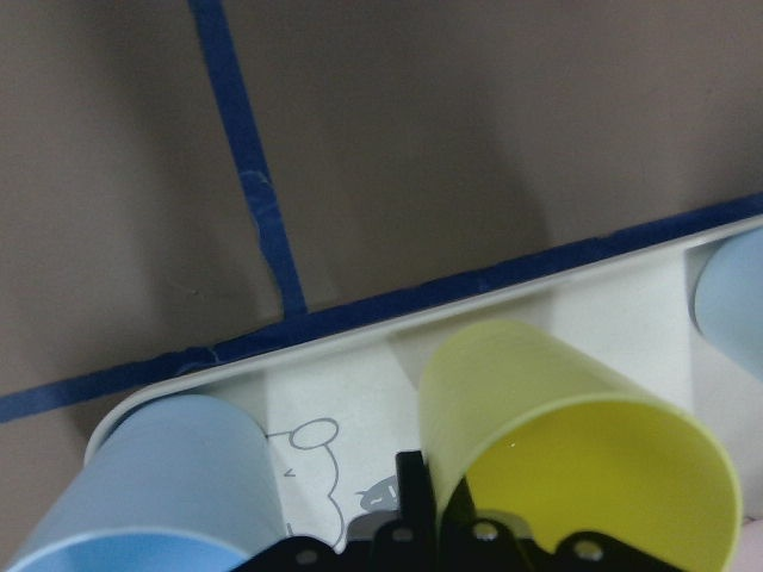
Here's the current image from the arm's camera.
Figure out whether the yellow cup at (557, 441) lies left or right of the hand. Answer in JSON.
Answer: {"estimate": "right"}
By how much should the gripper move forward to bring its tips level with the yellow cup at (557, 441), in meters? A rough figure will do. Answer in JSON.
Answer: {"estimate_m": 0.04}
